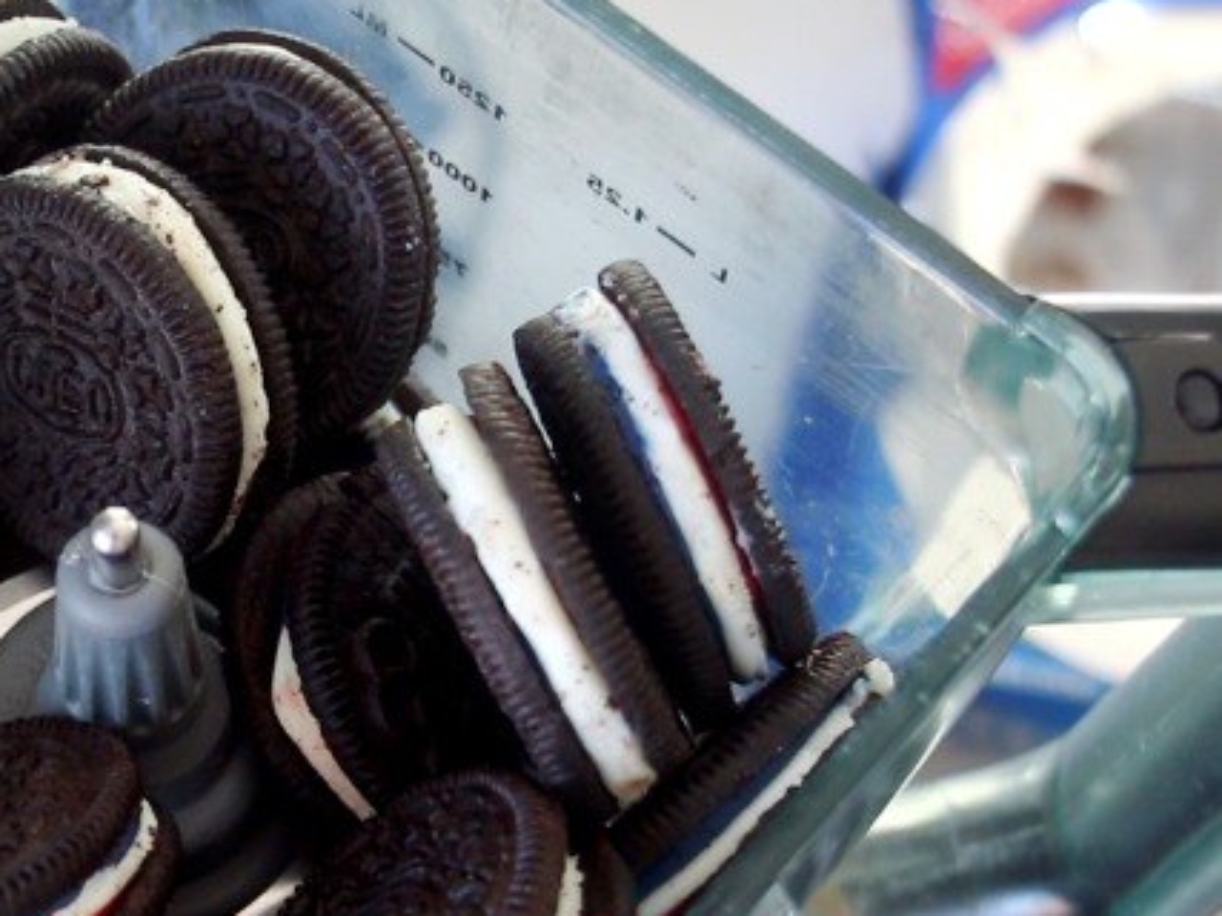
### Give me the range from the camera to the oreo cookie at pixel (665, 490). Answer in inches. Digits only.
14

